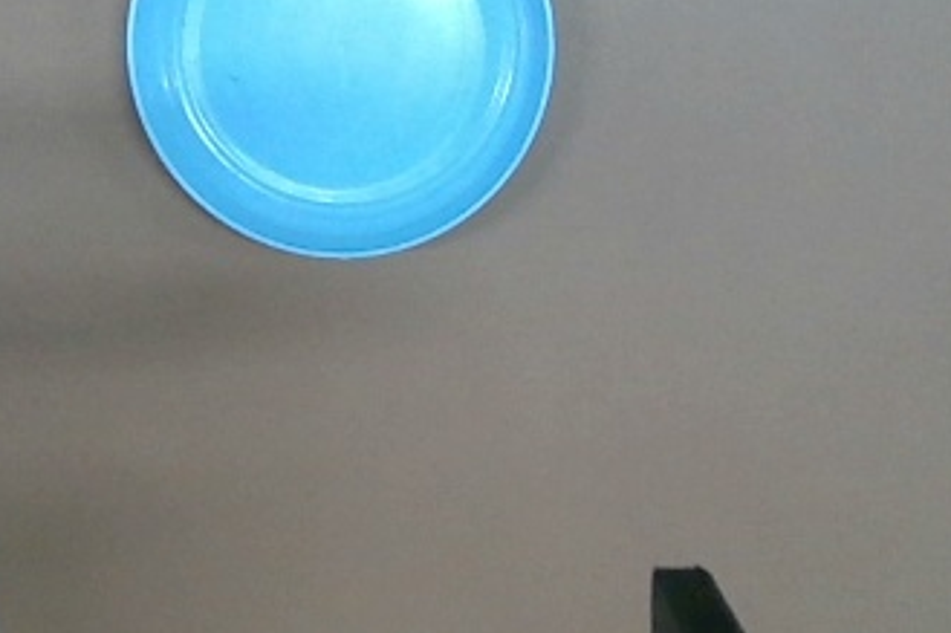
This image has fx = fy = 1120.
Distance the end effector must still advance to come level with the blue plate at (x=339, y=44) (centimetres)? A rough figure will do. Looks like 38 cm.
